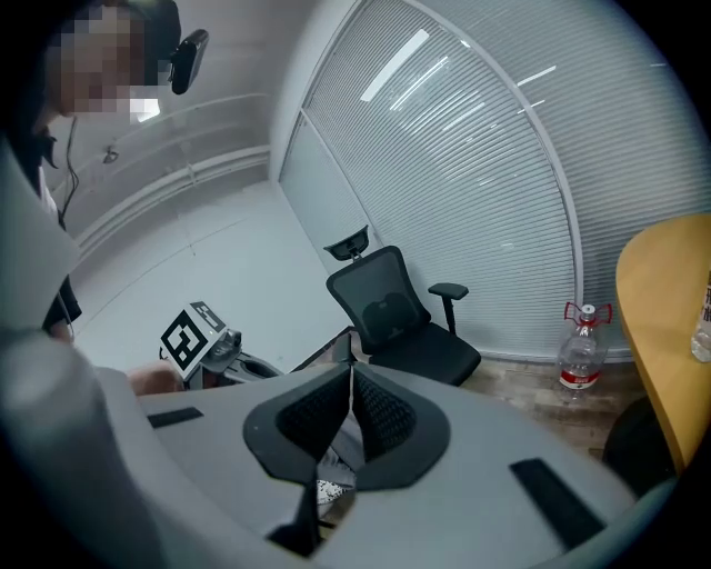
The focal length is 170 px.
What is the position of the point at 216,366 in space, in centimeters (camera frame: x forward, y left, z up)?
(14.6, 15.8, -9.4)

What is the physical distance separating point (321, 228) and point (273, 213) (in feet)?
2.90

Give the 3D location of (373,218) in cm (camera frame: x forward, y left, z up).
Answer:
(118.5, -13.1, 47.5)

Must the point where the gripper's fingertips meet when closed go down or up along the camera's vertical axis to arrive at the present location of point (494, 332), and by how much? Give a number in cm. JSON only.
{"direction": "down", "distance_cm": 27.0}

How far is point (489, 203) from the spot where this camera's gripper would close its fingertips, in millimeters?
900

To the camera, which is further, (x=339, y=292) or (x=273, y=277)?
(x=273, y=277)

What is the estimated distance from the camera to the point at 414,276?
1.18 meters

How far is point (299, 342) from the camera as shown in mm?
2136

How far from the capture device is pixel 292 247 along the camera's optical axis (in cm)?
219.4

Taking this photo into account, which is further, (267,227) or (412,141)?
(267,227)

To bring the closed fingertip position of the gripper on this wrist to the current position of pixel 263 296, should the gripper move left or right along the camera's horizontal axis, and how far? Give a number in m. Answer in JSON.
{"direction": "left", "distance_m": 1.158}

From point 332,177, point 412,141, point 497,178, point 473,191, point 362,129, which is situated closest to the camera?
point 497,178

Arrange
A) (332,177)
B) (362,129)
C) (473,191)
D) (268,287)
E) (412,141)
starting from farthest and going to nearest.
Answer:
(268,287) > (332,177) > (362,129) > (412,141) > (473,191)

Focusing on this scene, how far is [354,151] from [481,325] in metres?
1.44

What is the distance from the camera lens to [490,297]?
821mm

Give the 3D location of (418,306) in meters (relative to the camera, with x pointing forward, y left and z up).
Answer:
(1.009, -0.389, -0.145)

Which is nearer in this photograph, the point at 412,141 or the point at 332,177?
the point at 412,141

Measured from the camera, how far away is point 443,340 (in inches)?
31.22

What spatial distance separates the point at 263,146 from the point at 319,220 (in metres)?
1.32

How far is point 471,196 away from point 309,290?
6.777 ft

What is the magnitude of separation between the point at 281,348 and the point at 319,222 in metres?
1.64

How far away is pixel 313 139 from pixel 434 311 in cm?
172.7

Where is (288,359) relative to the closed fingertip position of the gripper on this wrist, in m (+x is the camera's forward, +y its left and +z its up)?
(1.933, 0.895, -0.968)

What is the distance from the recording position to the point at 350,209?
130.0 cm

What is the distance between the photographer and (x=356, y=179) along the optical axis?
110.2 cm

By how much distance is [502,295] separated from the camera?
0.76 m

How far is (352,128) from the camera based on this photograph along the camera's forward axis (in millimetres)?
872
